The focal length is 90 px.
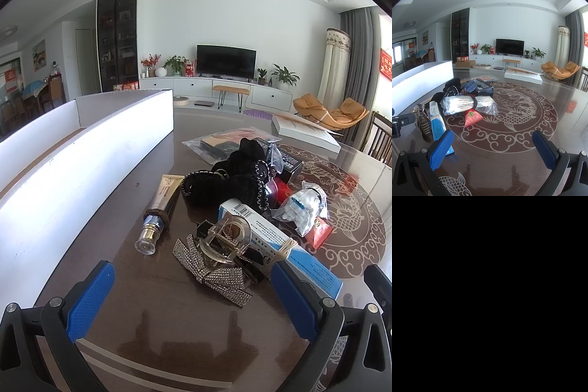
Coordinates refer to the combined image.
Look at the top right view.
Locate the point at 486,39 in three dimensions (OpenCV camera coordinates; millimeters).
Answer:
(-123, -2005, 2704)

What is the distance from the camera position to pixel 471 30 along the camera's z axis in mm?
2595

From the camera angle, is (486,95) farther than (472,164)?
Yes

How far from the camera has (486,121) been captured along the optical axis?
21.7 cm

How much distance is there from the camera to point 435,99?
0.249 m

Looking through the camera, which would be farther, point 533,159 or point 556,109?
point 556,109

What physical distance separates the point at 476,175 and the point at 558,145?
17.7 cm

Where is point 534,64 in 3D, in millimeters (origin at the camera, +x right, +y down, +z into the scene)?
(1330, -1027, 2440)

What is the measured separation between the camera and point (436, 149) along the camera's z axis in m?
0.063

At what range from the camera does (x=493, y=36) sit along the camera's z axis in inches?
101.34

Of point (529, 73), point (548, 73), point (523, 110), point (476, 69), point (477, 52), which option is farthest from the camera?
point (477, 52)

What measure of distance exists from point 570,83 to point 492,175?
2.750m

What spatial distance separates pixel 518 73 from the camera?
48.8 cm

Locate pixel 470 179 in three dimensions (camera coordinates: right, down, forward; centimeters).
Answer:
(-3.2, 12.6, 10.1)

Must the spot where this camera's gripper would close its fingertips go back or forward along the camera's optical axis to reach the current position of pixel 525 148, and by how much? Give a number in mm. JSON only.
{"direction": "forward", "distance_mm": 23}

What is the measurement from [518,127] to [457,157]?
147 millimetres

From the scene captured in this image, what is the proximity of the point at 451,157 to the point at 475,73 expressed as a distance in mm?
490

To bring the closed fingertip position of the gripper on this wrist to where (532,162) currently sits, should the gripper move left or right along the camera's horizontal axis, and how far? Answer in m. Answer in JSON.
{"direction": "right", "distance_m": 0.070}

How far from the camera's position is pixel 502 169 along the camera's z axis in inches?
4.65

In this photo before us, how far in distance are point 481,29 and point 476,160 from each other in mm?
3515

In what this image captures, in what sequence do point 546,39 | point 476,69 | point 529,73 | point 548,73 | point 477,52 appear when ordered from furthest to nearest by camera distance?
1. point 477,52
2. point 546,39
3. point 548,73
4. point 476,69
5. point 529,73

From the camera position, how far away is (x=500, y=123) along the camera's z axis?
0.695 feet

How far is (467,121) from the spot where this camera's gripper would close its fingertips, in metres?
0.082

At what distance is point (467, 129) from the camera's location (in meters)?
0.193

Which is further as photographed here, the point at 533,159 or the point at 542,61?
the point at 542,61

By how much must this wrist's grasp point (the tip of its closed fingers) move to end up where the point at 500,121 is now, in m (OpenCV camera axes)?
(0.020, 0.013, 0.089)

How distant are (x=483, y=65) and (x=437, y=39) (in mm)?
3051
